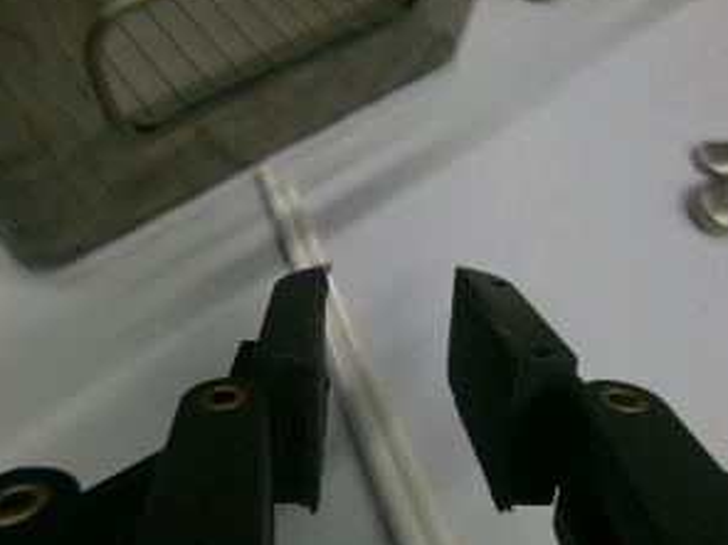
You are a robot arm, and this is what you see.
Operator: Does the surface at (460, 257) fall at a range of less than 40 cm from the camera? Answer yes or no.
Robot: yes
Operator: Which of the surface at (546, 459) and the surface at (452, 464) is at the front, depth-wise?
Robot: the surface at (546, 459)
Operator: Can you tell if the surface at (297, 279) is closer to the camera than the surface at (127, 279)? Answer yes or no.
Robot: yes
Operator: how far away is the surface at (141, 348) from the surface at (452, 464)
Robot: roughly 8.3 cm
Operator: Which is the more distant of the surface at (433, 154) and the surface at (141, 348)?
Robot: the surface at (433, 154)
